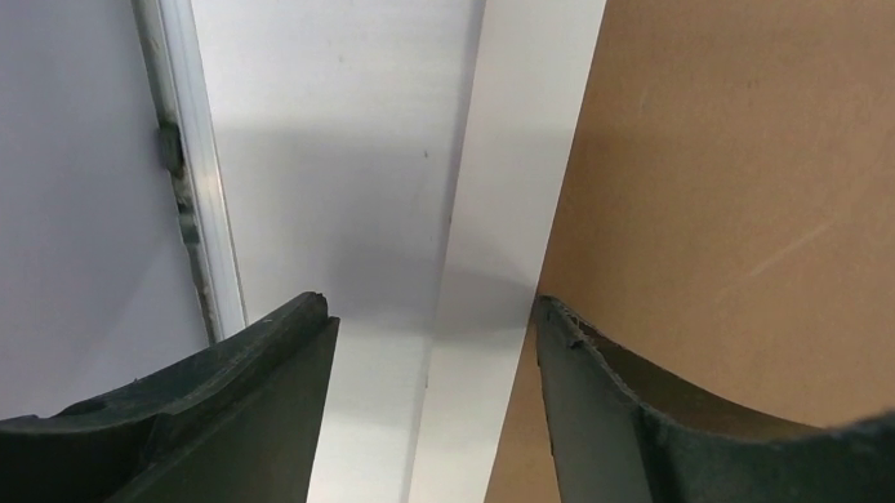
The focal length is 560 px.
Q: Before grasping the cardboard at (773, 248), does the gripper need to go left? Write 1 for yes and 0 for no.
A: 0
Q: How far away does the cardboard sit from the point where this was shot?
A: ~135 millimeters
